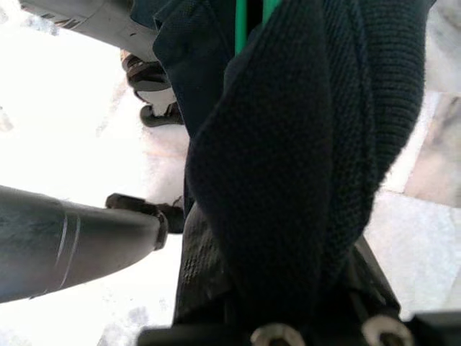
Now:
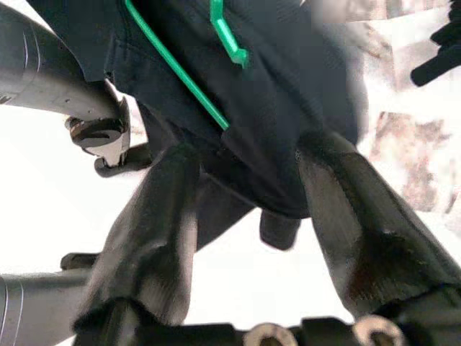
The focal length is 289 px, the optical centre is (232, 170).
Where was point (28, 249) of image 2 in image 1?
[71, 185]
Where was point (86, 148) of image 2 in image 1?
[138, 92]
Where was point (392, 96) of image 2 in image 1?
out of view
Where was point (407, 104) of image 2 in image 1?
out of view
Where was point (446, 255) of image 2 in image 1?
on the gripper
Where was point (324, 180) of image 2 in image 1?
on the gripper
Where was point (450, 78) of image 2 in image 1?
out of view
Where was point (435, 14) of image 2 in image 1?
out of view
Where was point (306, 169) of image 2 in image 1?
on the gripper
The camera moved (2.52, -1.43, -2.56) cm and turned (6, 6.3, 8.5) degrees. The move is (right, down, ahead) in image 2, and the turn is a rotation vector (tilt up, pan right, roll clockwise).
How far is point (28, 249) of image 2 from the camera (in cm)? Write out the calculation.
Match in image 1: (71, 185)
Lens distortion: small
Without the rotation = (71, 185) rotated by (-6, -6.3, -8.5) degrees = (30, 246)
Disparity in y = 246 - 249 = -3 px, too small to triangulate
Depth by eye ≈ 71.3 cm
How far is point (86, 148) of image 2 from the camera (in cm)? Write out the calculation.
Match in image 1: (138, 92)
Lens distortion: small
Without the rotation = (138, 92) rotated by (-6, -6.3, -8.5) degrees = (95, 138)
Disparity in y = 138 - 148 = -10 px
Pixels from centre = 138 - 170 = -32 px
Depth = (focal length · move down - pixels from centre · move ahead) / disparity = (289 · (-1.43) - (-32) · (-2.56)) / (-10) = (-413.27 - 81.92) / (-10) = -495.19 / (-10) = 49.5 cm
